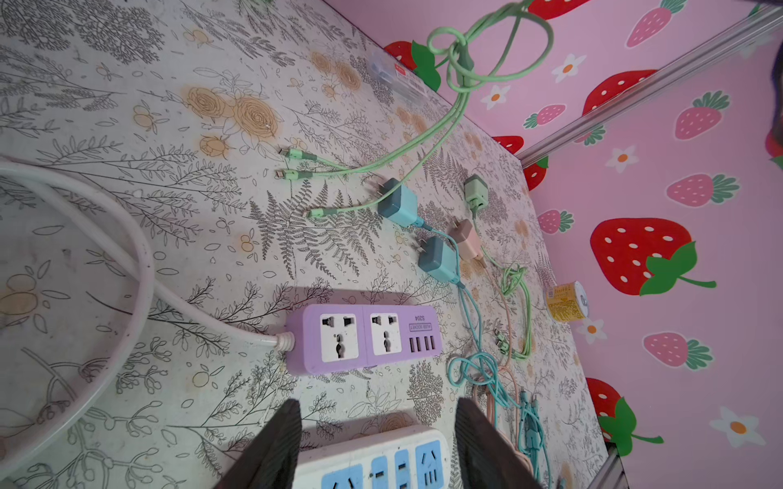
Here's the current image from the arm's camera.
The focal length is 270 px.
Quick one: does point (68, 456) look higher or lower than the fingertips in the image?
Lower
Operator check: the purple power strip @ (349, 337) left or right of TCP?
Left
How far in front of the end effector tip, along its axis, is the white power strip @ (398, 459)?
6.9 cm
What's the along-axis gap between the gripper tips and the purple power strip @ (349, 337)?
11.2 cm
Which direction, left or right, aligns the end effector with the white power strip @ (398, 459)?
Right
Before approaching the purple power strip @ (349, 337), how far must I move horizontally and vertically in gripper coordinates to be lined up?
Left 2.3 cm; down 6.8 cm
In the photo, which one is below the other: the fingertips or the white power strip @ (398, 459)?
The white power strip @ (398, 459)
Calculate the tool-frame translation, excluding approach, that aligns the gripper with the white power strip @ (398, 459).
Right 1.7 cm; down 15.1 cm
